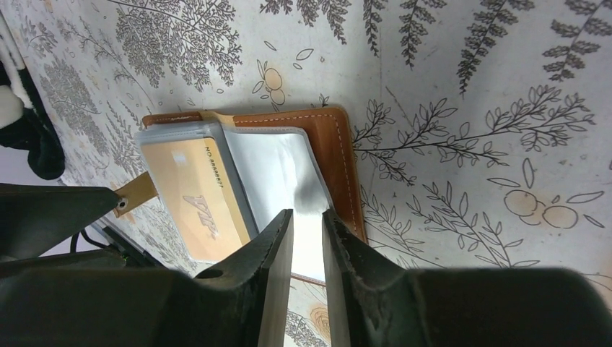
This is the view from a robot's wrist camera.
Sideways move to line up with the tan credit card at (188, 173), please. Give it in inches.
left 3 in
